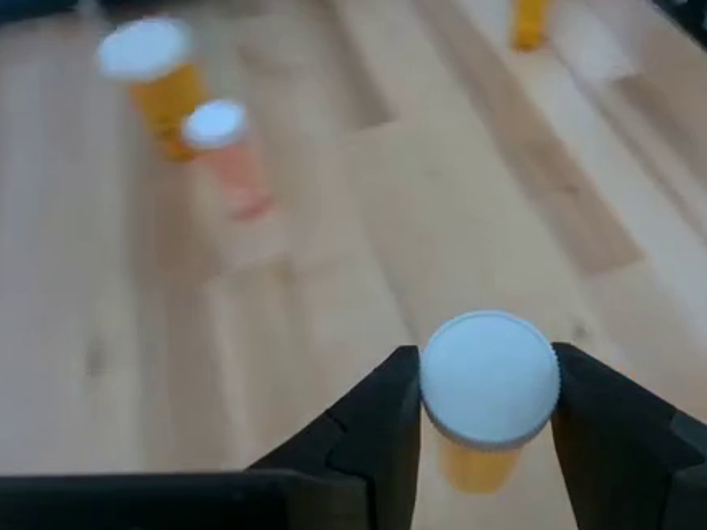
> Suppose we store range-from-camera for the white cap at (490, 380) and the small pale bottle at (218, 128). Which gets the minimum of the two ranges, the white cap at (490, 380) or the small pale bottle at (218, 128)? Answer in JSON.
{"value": "the white cap"}
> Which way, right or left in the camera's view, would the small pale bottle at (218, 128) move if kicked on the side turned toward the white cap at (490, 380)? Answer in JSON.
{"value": "left"}
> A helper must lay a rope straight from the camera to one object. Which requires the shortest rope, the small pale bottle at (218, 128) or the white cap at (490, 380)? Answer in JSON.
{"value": "the white cap"}
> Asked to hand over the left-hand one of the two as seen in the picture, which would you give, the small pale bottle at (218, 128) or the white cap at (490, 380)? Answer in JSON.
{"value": "the small pale bottle"}
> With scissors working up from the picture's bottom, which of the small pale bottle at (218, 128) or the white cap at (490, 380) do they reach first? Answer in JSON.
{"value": "the white cap"}
